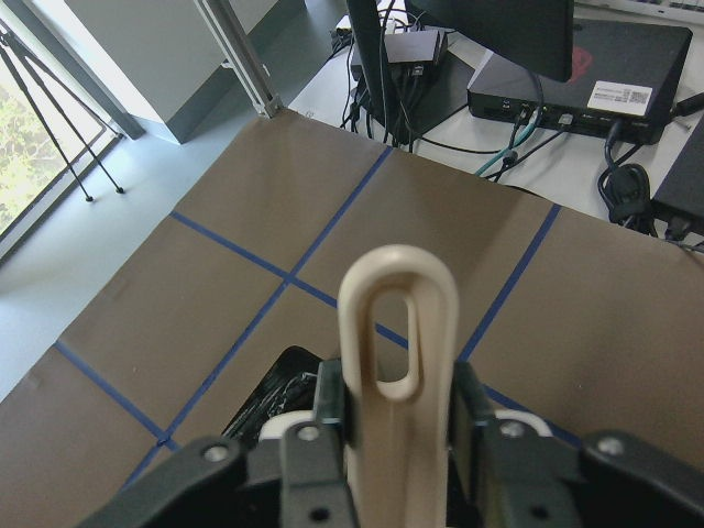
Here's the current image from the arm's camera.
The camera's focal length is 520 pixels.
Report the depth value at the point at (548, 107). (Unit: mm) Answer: Estimated at 705 millimetres.
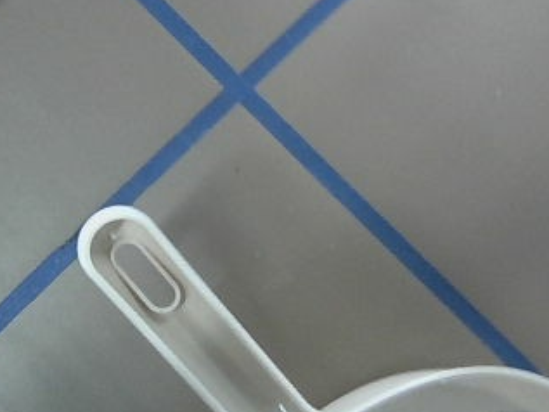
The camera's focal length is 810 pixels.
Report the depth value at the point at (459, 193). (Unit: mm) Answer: Estimated at 409 millimetres.
